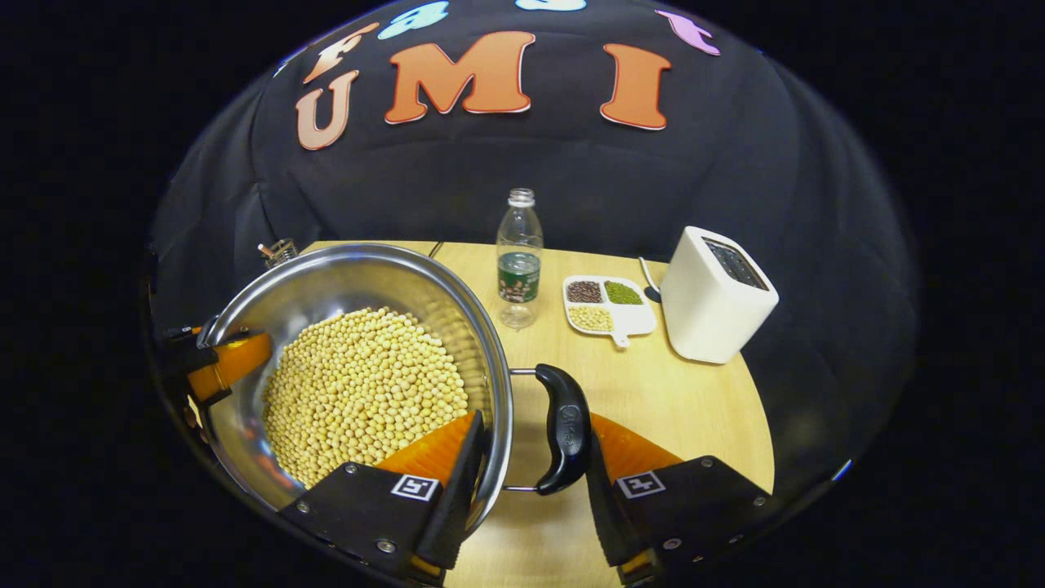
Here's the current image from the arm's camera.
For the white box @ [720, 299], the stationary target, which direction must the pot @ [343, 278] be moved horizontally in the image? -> Right.
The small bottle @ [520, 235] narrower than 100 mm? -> Yes.
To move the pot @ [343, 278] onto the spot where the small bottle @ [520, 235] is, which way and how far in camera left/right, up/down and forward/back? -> Right by 150 mm, then up by 73 mm, then forward by 113 mm.
